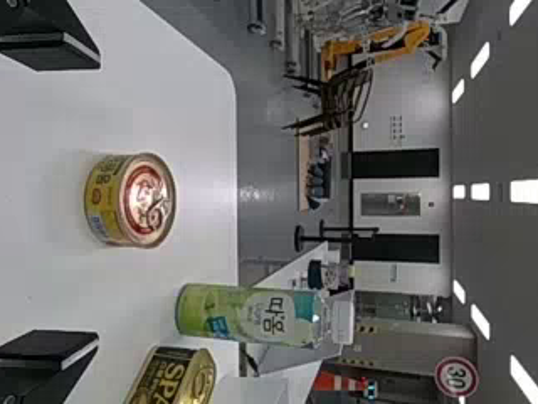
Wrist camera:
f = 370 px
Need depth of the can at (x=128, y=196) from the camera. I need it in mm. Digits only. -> 271
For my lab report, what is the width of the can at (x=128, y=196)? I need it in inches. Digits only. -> 3.0
